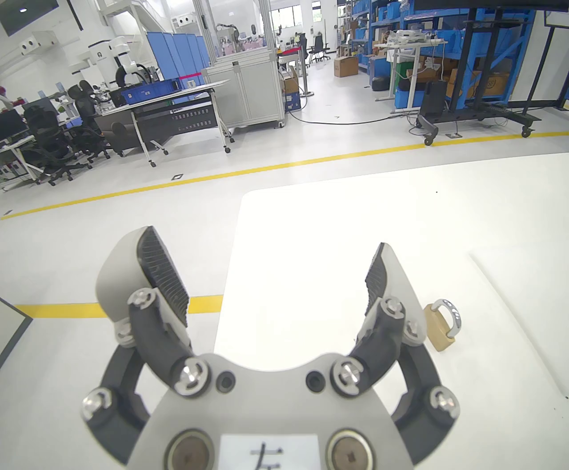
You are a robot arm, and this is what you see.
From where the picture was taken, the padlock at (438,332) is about 0.22 m away.
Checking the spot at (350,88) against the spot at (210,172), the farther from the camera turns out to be the spot at (350,88).
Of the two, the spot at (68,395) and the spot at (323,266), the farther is the spot at (68,395).
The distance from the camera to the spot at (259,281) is 0.34 m.
